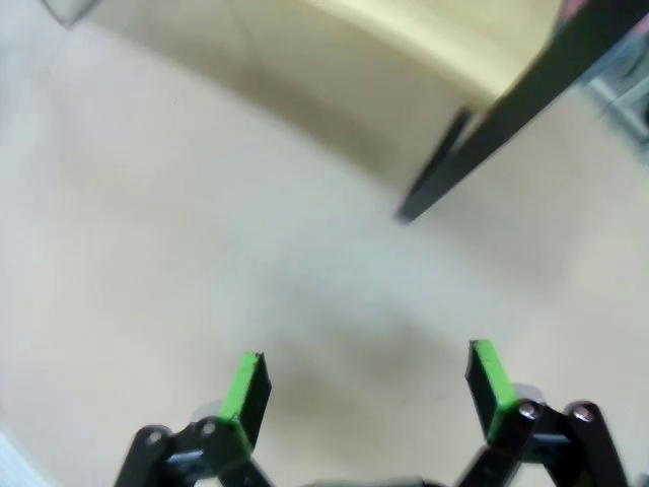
- point x=289, y=72 distance to camera: 9.7 inches
- point x=385, y=296 / point x=537, y=233 distance: 4.7 inches
- distance camera to point x=35, y=300: 9.5 inches
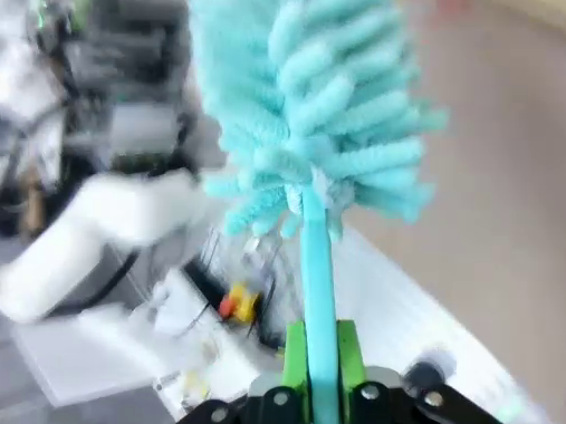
- point x=243, y=23 distance to camera: 5.5 inches
- point x=243, y=23 / point x=324, y=276 distance: 3.8 inches
- distance camera to point x=324, y=276: 5.0 inches
